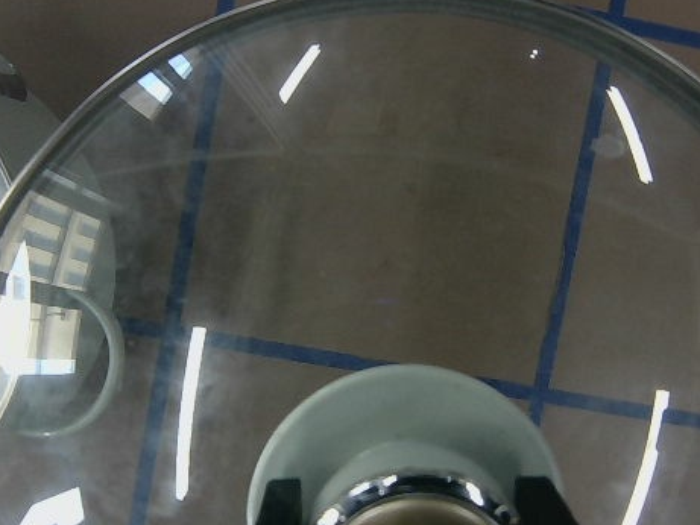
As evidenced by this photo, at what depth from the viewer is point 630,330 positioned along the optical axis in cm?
39.9

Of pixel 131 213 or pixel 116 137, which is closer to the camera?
pixel 116 137

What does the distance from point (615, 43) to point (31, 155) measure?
0.826 ft

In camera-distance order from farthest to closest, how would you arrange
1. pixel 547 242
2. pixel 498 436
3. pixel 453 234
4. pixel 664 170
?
pixel 547 242 → pixel 453 234 → pixel 664 170 → pixel 498 436

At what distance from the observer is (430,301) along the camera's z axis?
40.4 centimetres

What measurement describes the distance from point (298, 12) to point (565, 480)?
1.108 feet

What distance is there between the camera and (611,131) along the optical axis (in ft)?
0.69

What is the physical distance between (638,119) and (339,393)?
120mm

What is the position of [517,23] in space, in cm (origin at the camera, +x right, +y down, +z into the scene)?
(4.5, -6.4, 18.6)

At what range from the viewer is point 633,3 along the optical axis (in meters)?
0.43

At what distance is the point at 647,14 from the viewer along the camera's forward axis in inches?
16.84

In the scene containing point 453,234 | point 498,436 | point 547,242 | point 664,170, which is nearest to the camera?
point 498,436

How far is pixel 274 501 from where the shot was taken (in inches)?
5.62

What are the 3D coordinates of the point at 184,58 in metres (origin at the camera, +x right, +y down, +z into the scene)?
(-0.044, -0.055, 0.188)

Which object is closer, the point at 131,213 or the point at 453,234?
the point at 131,213

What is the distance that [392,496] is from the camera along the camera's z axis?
12.5cm

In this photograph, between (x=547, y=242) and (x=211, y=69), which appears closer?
(x=211, y=69)

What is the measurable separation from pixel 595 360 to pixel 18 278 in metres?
0.33

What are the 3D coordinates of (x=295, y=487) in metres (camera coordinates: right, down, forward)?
(-0.012, 0.048, 0.151)

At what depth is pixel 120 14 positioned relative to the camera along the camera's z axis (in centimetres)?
41.4

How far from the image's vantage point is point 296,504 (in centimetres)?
14.4

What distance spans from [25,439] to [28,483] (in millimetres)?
13

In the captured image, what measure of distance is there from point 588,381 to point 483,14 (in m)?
0.29
